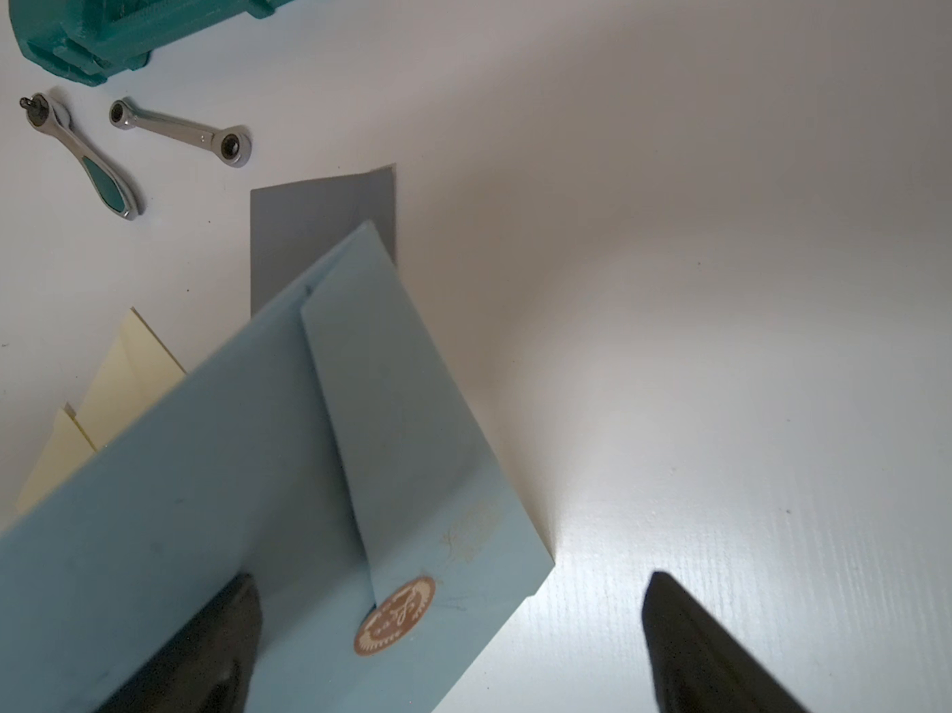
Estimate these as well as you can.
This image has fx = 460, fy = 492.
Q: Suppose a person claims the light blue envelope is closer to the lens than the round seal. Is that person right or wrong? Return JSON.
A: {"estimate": "right"}
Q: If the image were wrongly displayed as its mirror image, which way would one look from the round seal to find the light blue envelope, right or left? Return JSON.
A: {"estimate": "right"}
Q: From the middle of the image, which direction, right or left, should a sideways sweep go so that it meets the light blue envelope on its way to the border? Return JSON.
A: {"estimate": "left"}
